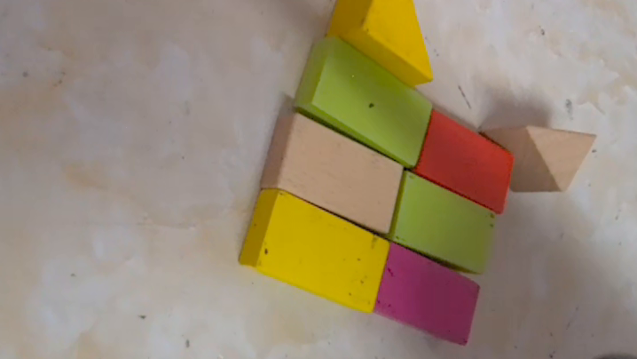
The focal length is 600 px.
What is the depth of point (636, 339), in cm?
37.4
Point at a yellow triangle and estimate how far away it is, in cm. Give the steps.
Location: (381, 18)
Edge pixels: (326, 33), (416, 9)
Size in the image = √((416 - 326)² + (33 - 9)²) = 93 px
Physical size ≈ 3.7 cm
Depth = focal length · physical size / size in the image = 600 · 3.7 / 93 = 23.9 cm
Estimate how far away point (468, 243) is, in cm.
28.0
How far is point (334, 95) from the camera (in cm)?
24.3
